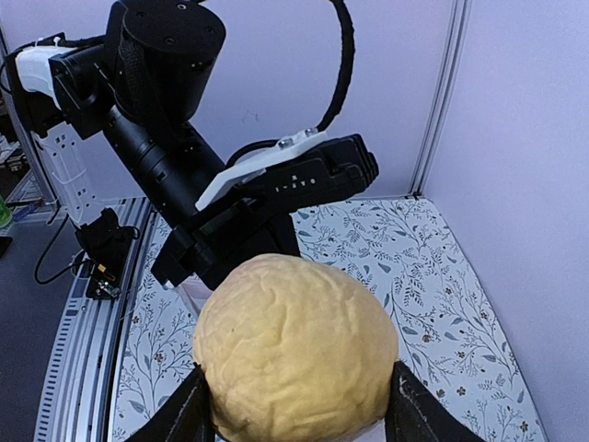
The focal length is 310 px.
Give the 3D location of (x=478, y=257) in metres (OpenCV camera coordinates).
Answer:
(0.400, 0.084, 0.607)

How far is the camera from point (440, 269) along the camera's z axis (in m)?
0.620

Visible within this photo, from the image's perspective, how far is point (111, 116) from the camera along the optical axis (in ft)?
0.612

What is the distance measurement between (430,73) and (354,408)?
75.3 cm

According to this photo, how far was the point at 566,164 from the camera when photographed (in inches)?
14.05

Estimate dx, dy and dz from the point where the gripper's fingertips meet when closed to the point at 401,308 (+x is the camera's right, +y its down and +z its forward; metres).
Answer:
(0.196, 0.114, 0.455)

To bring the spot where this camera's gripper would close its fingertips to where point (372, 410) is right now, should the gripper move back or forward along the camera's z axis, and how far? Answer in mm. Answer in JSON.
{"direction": "back", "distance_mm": 21}

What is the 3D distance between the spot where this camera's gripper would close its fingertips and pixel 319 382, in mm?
28

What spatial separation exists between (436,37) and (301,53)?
31.5 centimetres

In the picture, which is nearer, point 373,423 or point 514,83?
point 373,423

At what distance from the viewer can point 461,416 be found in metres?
0.385

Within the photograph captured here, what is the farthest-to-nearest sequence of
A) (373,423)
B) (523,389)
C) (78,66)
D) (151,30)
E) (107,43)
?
(523,389), (78,66), (107,43), (151,30), (373,423)

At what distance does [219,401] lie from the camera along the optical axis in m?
0.072

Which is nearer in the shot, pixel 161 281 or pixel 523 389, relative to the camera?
pixel 161 281

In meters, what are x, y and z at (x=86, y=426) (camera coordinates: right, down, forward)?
(-0.330, 0.328, 0.342)

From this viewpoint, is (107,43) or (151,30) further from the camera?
(107,43)

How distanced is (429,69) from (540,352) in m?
0.640

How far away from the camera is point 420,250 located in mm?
658

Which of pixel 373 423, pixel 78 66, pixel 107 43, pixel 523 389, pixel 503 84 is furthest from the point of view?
pixel 503 84

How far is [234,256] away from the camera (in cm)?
17.6

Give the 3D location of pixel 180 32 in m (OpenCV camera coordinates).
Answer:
(-0.059, -0.096, 0.135)

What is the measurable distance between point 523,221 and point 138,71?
0.600 m

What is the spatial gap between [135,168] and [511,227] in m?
0.604

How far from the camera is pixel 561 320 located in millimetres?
366

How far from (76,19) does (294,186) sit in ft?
2.260

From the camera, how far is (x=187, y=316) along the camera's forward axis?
52.1 cm

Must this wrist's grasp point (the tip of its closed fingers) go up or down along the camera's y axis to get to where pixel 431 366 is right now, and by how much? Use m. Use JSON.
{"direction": "down", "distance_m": 0.197}
